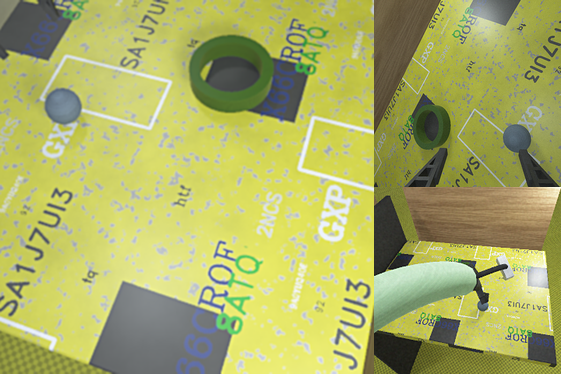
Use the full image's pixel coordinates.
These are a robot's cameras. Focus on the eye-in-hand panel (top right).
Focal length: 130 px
The z-distance from the camera to the ball at column 516, row 138 is 18 cm.
The distance from the ball at column 516, row 138 to the spot at pixel column 460, row 186 is 18 cm.
The camera sees the spot at pixel column 499, row 159 at a depth of 23 cm.
Of the two, the spot at pixel column 452, row 19 and the spot at pixel column 403, row 63, the farther is the spot at pixel column 403, row 63.
